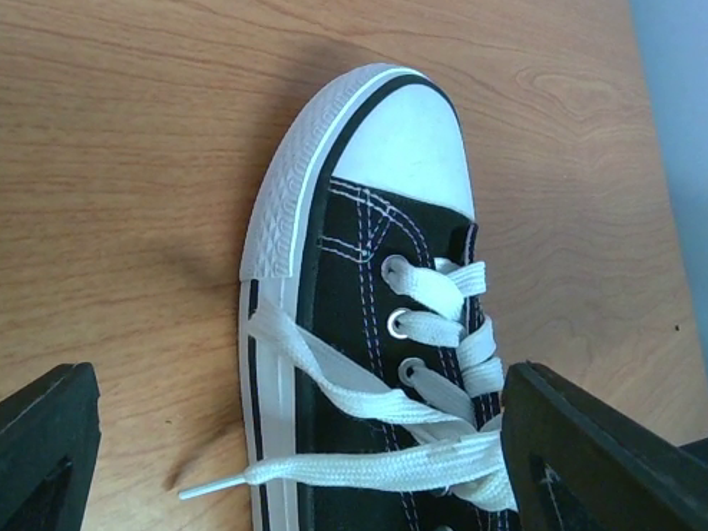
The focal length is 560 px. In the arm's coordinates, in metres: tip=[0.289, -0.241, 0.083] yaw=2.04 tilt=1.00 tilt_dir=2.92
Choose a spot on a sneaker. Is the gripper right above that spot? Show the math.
Sneaker: pixel (409, 345)
Spot straight below the gripper: (107, 383)
Offset right in the image ≈ 0.081 m
Offset up in the image ≈ 0.011 m
Image right, in the arm's axes = (cos(yaw), sin(yaw)) = (cos(2.04), sin(2.04)) = (-0.452, 0.892)
Image up, in the arm's axes = (-sin(yaw), cos(yaw)) = (-0.892, -0.452)
Move = offset right × image right + offset up × image up = 0.081 × (-0.452, 0.892) + 0.011 × (-0.892, -0.452) = (-0.046, 0.067) m
Goal = tip + move = (0.289, -0.241) + (-0.046, 0.067) = (0.243, -0.174) m
Distance to move = √((-0.046)² + 0.067²) = 0.081 m
Lined up (within 0.02 m)? 0.081 ≥ 0.02, so no
